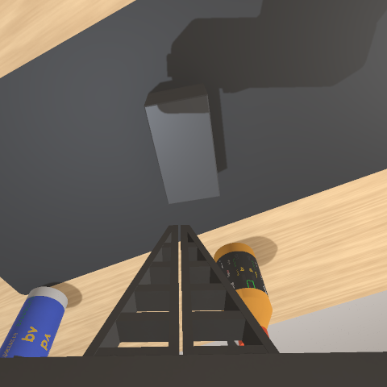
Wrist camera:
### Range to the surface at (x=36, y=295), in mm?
About 368mm.

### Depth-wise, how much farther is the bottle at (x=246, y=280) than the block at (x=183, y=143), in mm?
About 72mm.

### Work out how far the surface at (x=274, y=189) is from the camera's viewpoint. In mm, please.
About 314mm.

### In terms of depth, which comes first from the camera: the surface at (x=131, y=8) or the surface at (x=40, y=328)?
The surface at (x=131, y=8).

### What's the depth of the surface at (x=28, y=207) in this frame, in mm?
About 309mm.

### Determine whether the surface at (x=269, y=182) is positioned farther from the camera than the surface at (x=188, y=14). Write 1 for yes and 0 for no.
1

